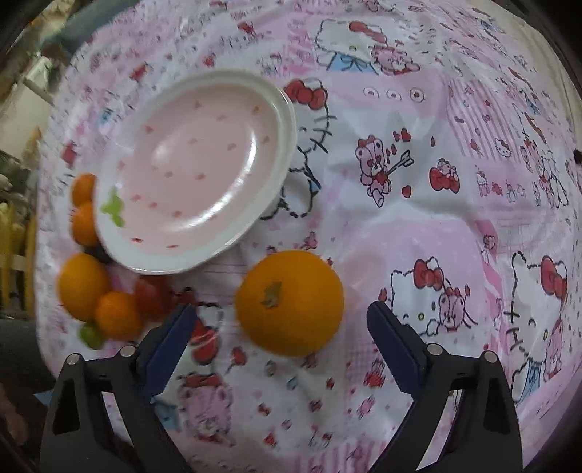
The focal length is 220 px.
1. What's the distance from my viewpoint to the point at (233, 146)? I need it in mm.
175 mm
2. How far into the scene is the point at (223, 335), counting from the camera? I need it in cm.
14.1 cm
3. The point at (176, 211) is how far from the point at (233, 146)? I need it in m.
0.073 m
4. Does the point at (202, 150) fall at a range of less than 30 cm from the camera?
Yes
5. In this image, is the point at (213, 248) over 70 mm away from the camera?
Yes
